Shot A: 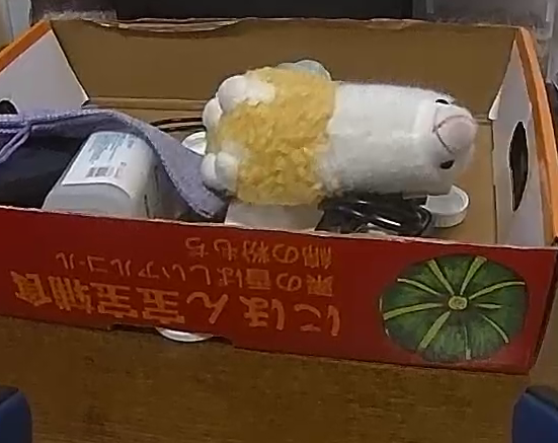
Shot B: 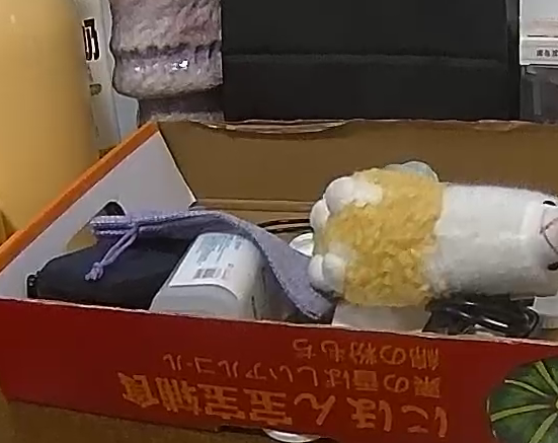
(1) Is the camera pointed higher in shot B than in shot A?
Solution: yes
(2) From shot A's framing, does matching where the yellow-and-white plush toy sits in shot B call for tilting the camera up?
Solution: yes
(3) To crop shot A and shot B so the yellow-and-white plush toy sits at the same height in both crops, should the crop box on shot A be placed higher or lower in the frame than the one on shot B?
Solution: higher
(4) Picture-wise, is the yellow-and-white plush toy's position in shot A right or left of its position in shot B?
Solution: left
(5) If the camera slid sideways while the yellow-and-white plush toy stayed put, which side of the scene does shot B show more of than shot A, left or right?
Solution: left
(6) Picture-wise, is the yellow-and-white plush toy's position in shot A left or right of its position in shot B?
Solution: left
